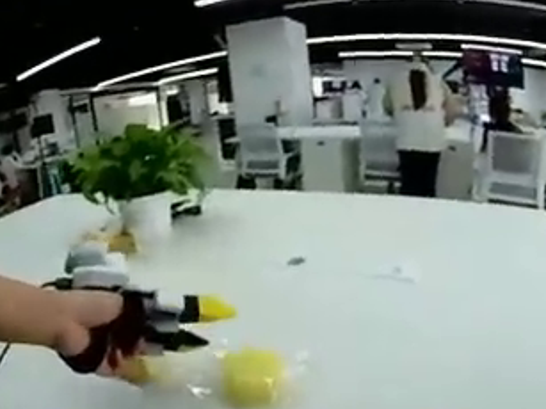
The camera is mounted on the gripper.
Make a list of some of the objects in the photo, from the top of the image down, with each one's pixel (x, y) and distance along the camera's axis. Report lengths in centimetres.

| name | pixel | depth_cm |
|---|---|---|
| black monitor | [484, 68] | 246.8 |
| black monitor | [224, 82] | 546.5 |
| black monitor | [176, 111] | 532.9 |
| black monitor | [41, 125] | 477.0 |
| white office chair | [377, 150] | 316.3 |
| white office chair | [262, 155] | 361.5 |
| green potted plant | [137, 173] | 88.2 |
| yellow ball | [253, 377] | 41.6 |

